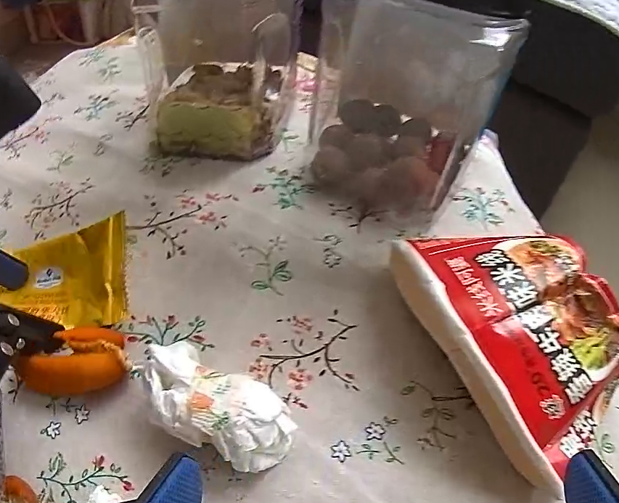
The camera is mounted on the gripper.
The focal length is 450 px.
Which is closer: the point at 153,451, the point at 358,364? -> point at 153,451
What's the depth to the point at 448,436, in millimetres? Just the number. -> 187
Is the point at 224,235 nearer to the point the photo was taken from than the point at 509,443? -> No.
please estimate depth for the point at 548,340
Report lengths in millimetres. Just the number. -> 170
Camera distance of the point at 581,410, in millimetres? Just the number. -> 167
